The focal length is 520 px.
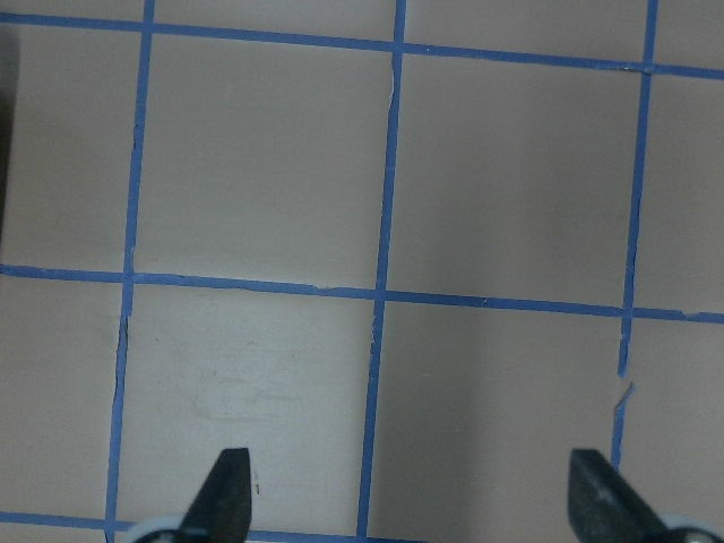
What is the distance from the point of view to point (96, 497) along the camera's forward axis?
0.499 metres

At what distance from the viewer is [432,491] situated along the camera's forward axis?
506 mm

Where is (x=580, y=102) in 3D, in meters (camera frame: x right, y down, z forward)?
(0.208, -0.163, 0.508)

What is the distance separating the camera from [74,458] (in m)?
0.498

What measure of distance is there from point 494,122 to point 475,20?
0.329ft

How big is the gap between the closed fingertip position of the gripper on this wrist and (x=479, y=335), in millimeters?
359

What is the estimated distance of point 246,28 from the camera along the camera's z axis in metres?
0.501

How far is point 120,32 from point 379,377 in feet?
1.356

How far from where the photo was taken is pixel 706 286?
51.1 cm

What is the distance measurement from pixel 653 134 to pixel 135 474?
1.966ft

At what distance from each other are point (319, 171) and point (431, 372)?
0.729 ft

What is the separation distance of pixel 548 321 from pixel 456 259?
10.8 cm

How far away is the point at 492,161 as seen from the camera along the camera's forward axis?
0.506 metres

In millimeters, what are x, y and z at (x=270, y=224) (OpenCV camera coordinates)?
(-92, -44, 502)

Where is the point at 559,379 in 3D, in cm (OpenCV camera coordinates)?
(18.7, 10.6, 50.8)

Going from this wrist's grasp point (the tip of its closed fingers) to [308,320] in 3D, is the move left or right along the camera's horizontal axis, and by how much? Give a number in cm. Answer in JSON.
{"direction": "left", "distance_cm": 6.8}

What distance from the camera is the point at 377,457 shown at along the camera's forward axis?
19.87 inches

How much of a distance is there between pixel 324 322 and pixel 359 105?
0.695 ft

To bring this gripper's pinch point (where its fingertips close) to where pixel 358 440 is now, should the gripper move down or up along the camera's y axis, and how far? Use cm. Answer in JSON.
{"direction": "down", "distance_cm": 10.6}

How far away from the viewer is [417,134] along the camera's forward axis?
19.87 inches

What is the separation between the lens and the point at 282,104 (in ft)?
1.647

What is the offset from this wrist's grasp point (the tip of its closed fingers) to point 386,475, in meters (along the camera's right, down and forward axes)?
(0.007, 0.140, 0.345)
